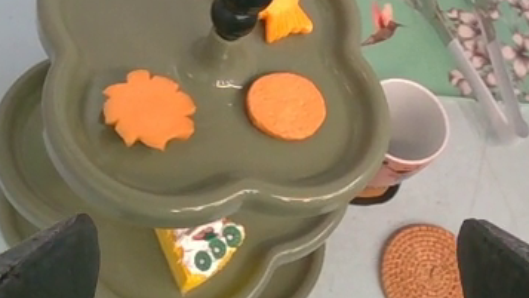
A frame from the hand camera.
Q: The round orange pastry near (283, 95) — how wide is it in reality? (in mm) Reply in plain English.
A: The real width of the round orange pastry near (283, 95) is roughly 43 mm.
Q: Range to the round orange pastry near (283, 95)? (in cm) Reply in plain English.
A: Seen from the camera, the round orange pastry near (283, 95) lies at a depth of 34 cm.
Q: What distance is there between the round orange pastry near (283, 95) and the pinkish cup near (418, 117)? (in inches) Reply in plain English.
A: The distance separating the round orange pastry near (283, 95) and the pinkish cup near (418, 117) is roughly 10 in.
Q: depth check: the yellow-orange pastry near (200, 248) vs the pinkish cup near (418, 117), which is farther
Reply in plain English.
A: Of the yellow-orange pastry near (200, 248) and the pinkish cup near (418, 117), the one with the larger depth is the pinkish cup.
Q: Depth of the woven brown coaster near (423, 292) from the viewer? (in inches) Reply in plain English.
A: From the lens, the woven brown coaster near (423, 292) is about 23 in away.
